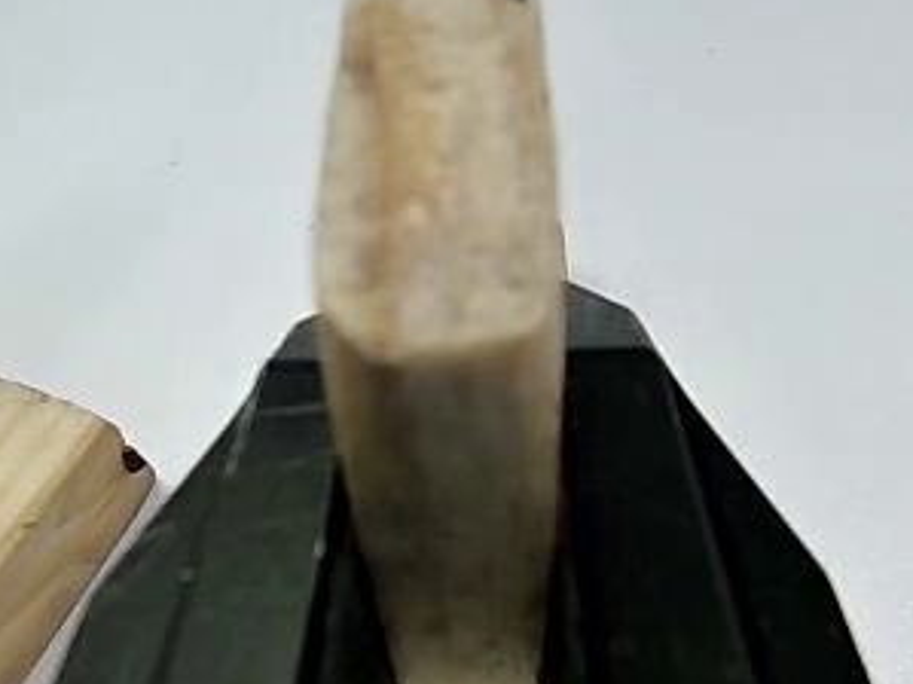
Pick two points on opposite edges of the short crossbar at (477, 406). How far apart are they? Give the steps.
Actual size ≈ 1.4 cm
Opposite edges: (331, 406), (560, 406)
Apparent size = 560 - 331 = 229 px
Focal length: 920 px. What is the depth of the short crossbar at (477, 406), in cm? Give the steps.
Depth = focal length * actual size / apparent size = 920 * 1.4 / 229 = 5.6 cm
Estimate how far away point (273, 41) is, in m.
0.257
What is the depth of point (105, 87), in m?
0.252
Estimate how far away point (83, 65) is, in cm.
25.8
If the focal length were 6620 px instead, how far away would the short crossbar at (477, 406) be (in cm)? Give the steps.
Depth = focal length * actual size / apparent size = 6620 * 1.4 / 229 = 40.5 cm
